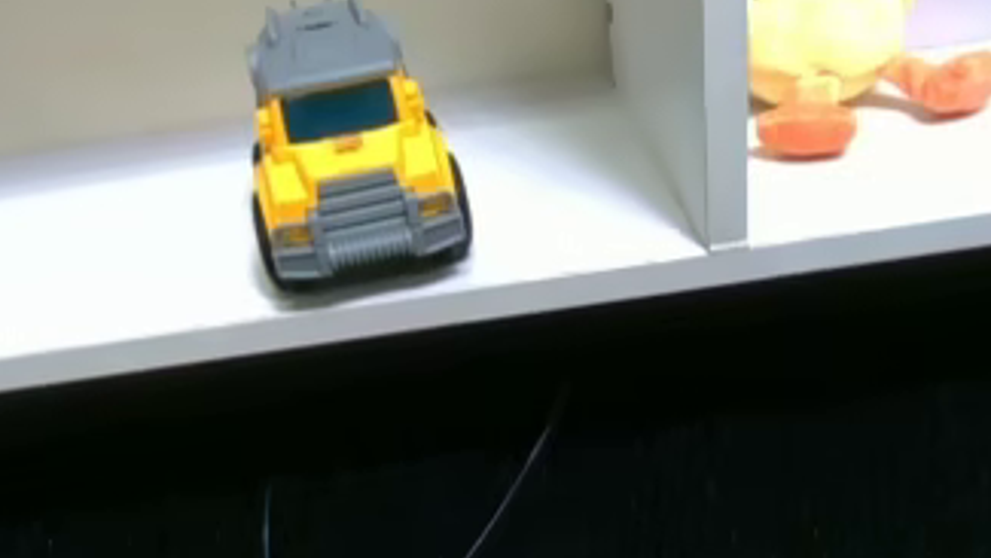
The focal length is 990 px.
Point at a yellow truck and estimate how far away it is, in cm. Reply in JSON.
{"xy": [361, 184], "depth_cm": 28.5}
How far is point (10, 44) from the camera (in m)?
0.426
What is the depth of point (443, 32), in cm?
43.9
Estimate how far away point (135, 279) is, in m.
0.327
